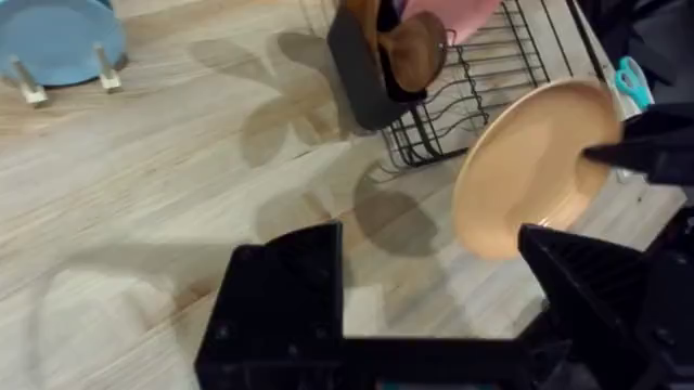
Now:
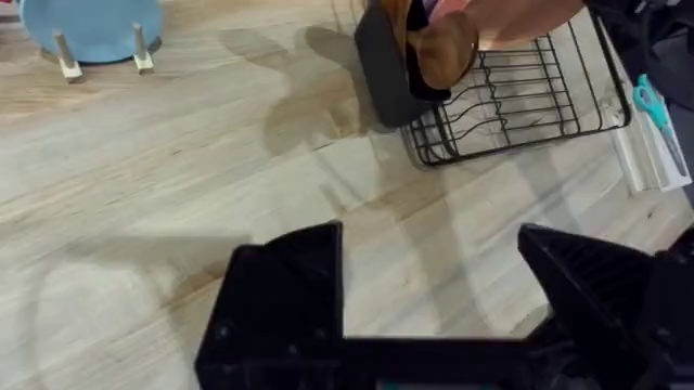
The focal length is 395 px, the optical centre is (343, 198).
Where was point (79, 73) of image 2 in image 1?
[43, 97]
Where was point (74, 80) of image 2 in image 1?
[39, 105]
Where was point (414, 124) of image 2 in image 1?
[395, 124]
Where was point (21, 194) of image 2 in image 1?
out of view
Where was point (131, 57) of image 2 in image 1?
[97, 77]
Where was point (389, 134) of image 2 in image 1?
[371, 137]
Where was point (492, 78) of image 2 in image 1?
[472, 72]
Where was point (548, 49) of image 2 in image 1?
[526, 38]
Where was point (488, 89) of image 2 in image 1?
[468, 83]
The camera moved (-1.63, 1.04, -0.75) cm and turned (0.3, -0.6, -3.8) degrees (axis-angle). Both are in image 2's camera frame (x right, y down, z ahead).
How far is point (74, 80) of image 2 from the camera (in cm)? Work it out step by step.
Same point in image 1: (39, 105)
Lens distortion: small
With the camera's turn undone = (39, 105) rotated by (-0.3, 0.6, 3.8) degrees = (53, 88)
Disparity in x = 53 - 74 = -21 px
Pixels from centre = 53 - 343 = -290 px
Depth = (focal length * move right - pixels from centre * move ahead) / disparity = (395 * (-1.63) - (-290) * (-0.75)) / (-21) = (-643.85 - 217.5) / (-21) = -861.35 / (-21) = 41.0 cm
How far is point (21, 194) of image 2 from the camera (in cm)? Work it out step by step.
Same point in image 1: out of view, so can't triangulate
Depth by eye: about 37.5 cm
